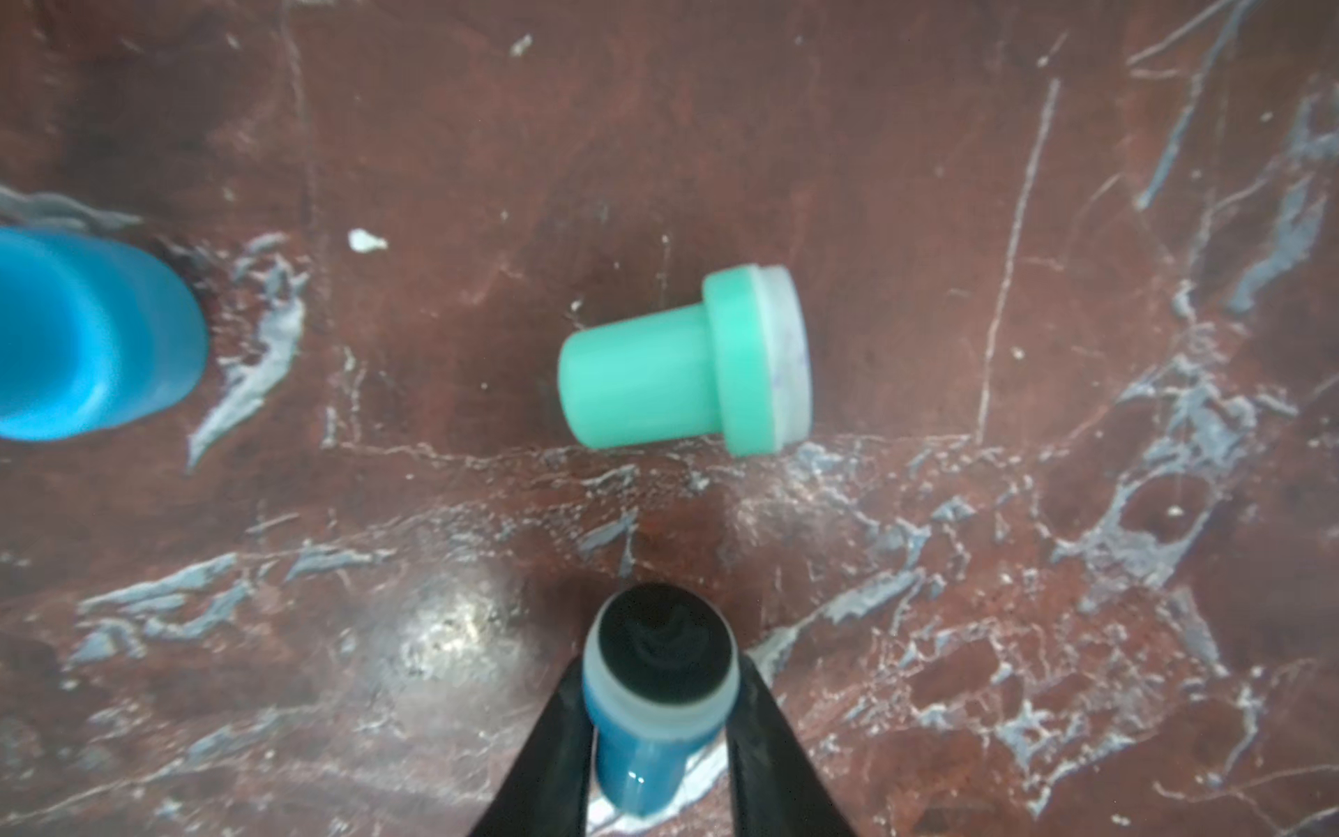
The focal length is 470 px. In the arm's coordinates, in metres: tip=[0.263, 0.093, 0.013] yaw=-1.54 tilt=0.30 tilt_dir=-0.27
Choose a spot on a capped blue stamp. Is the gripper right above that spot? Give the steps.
Capped blue stamp: pixel (645, 768)
Where the gripper would land: (661, 679)
Error right in the image ≈ -0.004 m
Error up in the image ≈ 0.000 m
Image right, in the arm's axes = (cos(yaw), sin(yaw)) = (cos(-1.54), sin(-1.54)) = (0.031, -1.000)
Image up, in the arm's axes = (-sin(yaw), cos(yaw)) = (1.000, 0.031)
Move = error right × image right + error up × image up = -0.004 × (0.031, -1.000) + 0.000 × (1.000, 0.031) = (0.000, 0.004) m
Goal = tip + move = (0.263, 0.093) + (0.000, 0.004) = (0.263, 0.097) m
Distance to move = √(0.000² + 0.004²) = 0.004 m
Lined up (within 0.02 m)? 0.004 < 0.02, so yes
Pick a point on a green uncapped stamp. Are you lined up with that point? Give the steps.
Green uncapped stamp: pixel (682, 363)
Where the gripper would land: (661, 679)
Error right in the image ≈ 0.001 m
Error up in the image ≈ 0.061 m
Image right, in the arm's axes = (cos(yaw), sin(yaw)) = (cos(-1.54), sin(-1.54)) = (0.031, -1.000)
Image up, in the arm's axes = (-sin(yaw), cos(yaw)) = (1.000, 0.031)
Move = error right × image right + error up × image up = 0.001 × (0.031, -1.000) + 0.061 × (1.000, 0.031) = (0.061, 0.001) m
Goal = tip + move = (0.263, 0.093) + (0.061, 0.001) = (0.324, 0.094) m
Distance to move = √(0.061² + 0.001²) = 0.061 m
Lined up (within 0.02 m)? 0.061 ≥ 0.02, so no
